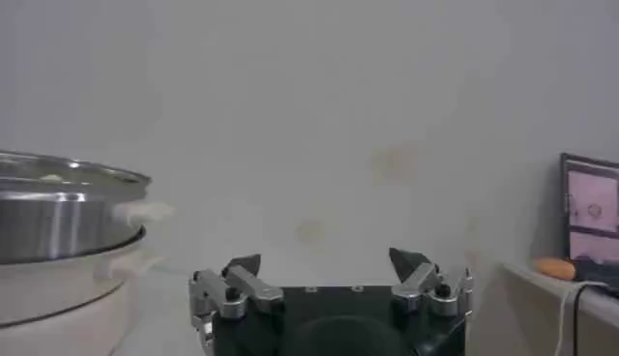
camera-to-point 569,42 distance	0.672 metres
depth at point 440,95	0.669 metres
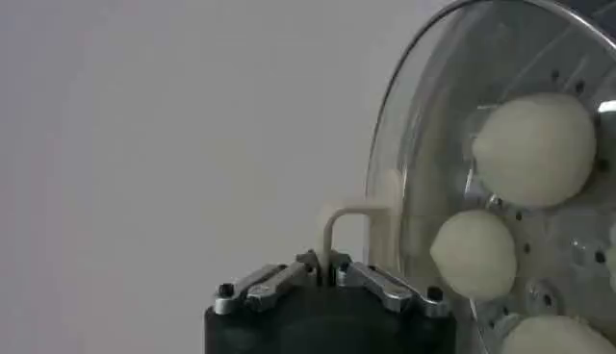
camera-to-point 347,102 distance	0.463 metres
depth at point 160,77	0.438 metres
